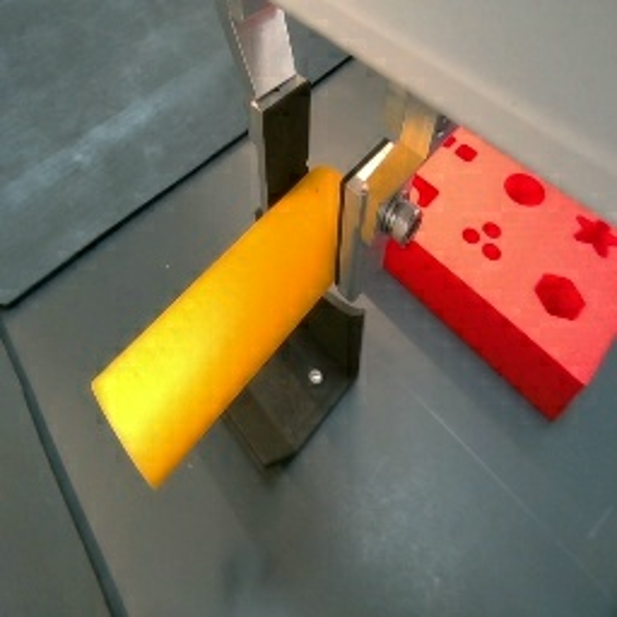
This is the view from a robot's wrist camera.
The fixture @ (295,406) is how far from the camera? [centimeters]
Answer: 31.5 cm
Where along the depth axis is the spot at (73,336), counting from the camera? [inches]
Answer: 14.5 in
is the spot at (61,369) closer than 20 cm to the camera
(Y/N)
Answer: N
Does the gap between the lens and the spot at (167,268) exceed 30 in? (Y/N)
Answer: N
